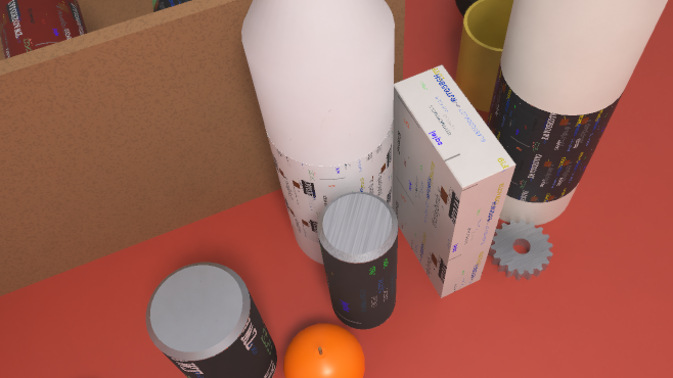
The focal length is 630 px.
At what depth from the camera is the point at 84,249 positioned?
54.4cm

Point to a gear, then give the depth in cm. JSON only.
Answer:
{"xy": [516, 260], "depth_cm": 51.8}

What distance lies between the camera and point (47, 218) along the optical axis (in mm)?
494

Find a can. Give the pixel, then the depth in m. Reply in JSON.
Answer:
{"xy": [213, 332], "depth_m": 0.390}

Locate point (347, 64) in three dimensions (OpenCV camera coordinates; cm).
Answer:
(0.6, -6.6, 34.1)

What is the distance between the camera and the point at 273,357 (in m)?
0.482

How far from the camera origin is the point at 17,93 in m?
0.394

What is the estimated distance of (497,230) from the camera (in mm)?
534

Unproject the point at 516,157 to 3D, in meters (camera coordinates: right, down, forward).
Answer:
(0.137, -0.024, 0.477)

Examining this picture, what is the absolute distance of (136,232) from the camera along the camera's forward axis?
0.553 m

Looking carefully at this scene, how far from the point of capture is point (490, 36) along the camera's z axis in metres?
0.624

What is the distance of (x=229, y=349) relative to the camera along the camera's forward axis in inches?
15.45

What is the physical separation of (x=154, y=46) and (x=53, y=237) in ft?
0.663

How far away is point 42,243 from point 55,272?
0.047 meters

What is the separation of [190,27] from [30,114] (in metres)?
0.116

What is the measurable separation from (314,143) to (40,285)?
0.310m

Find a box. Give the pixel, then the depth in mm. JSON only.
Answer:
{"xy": [446, 179], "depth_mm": 392}
